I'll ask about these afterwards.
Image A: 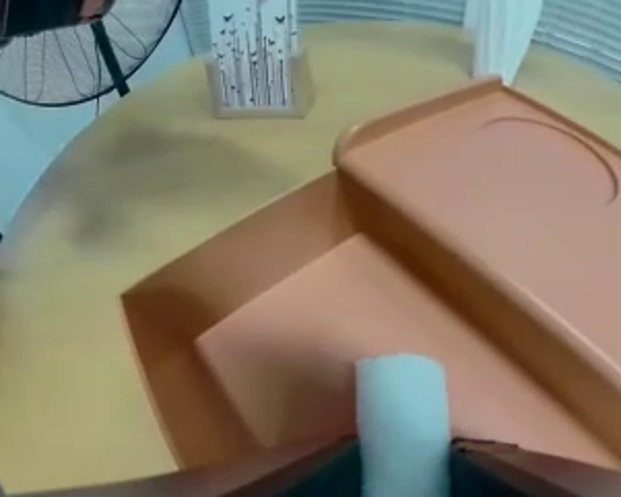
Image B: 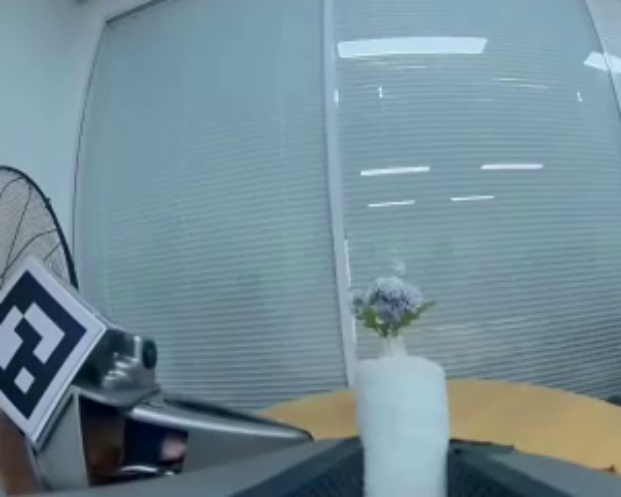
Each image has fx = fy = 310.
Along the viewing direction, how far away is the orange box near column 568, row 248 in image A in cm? 10.0 cm
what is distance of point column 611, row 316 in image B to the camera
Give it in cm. 74.0 cm
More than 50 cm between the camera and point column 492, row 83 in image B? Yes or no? yes
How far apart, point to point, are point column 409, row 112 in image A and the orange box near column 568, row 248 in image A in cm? 10.9 cm
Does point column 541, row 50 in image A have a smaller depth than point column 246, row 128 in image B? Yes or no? yes
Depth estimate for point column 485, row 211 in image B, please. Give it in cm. 89.2 cm
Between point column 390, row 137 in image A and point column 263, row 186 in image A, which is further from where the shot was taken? point column 263, row 186 in image A
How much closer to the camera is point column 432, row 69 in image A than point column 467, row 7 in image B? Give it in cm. 57.6 cm
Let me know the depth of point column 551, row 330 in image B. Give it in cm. 79.8 cm
